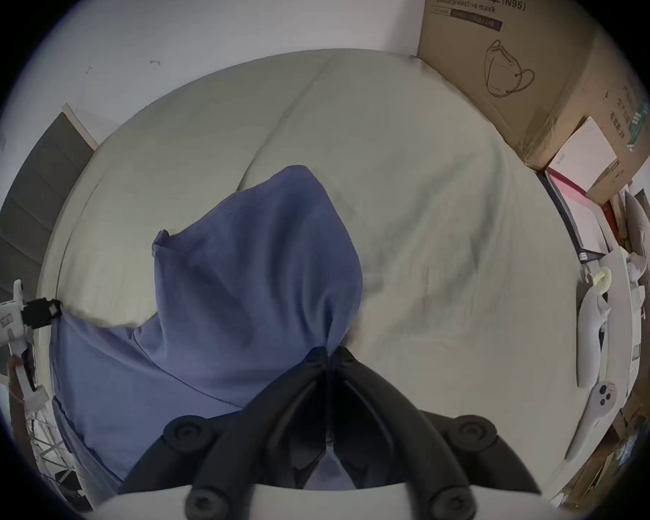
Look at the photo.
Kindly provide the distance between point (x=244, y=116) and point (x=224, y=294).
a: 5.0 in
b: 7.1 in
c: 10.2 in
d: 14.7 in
c
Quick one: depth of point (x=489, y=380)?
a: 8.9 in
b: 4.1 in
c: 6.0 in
b
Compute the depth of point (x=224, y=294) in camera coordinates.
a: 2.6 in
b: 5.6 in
b
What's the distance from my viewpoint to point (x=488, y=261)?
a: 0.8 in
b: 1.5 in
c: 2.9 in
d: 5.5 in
d
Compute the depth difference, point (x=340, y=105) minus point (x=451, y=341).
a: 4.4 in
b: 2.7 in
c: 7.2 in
a
